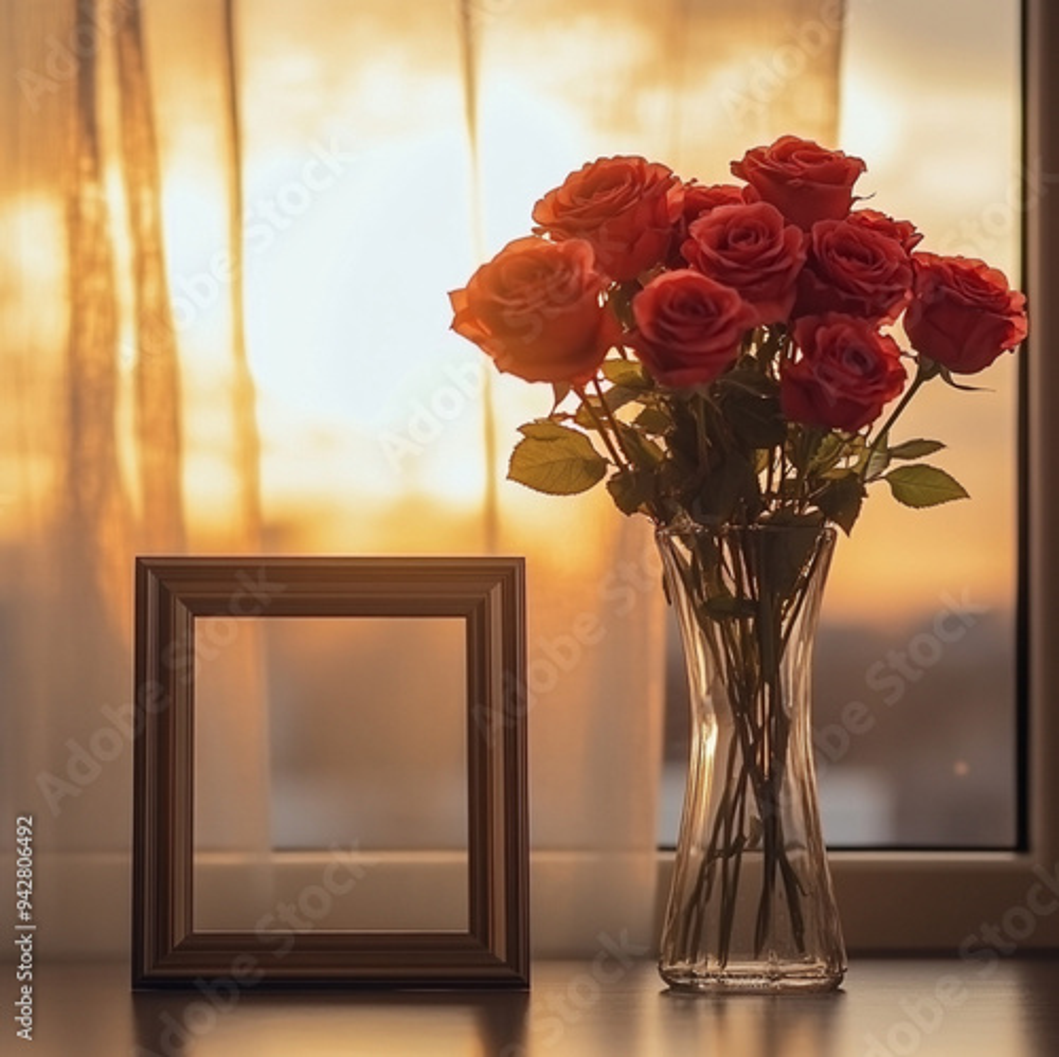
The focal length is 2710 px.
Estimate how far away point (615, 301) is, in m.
1.406
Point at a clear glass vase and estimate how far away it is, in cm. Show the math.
Pixel: (750, 765)
Edge pixels: (746, 528), (755, 990)
Span in pixels = sqrt((755 - 746)^2 + (990 - 528)^2) = 462 px
True span: about 23.8 cm
Distance from the camera = focal length * true span / span in pixels = 2710 * 23.8 / 462 = 139.6 cm
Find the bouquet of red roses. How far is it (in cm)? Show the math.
Pixel: (731, 339)
Edge pixels: (456, 323), (1011, 348)
Span in pixels = sqrt((1011 - 456)^2 + (348 - 323)^2) = 556 px
True span: about 28.3 cm
Distance from the camera = focal length * true span / span in pixels = 2710 * 28.3 / 556 = 137.9 cm
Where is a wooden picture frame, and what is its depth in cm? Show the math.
Pixel: (483, 765)
Edge pixels: (314, 558), (344, 986)
Span in pixels = sqrt((344 - 314)^2 + (986 - 558)^2) = 429 px
True span: about 23.1 cm
Distance from the camera = focal length * true span / span in pixels = 2710 * 23.1 / 429 = 145.9 cm
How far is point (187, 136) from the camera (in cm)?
164.1
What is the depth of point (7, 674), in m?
1.600
